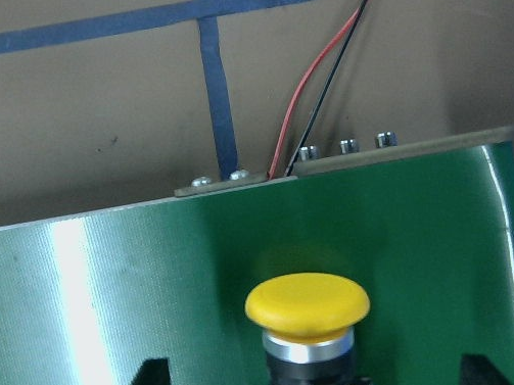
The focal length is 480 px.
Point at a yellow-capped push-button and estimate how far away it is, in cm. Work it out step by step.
Position in the image: (302, 307)
Endpoints: (245, 307), (369, 307)
Size in the image = 369 - 245 = 124 px
Real size ≈ 4.2 cm
Distance = focal length * real size / size in the image = 480 * 4.2 / 124 = 16.3 cm
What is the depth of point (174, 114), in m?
0.238
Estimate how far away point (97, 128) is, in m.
0.240
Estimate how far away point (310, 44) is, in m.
0.235
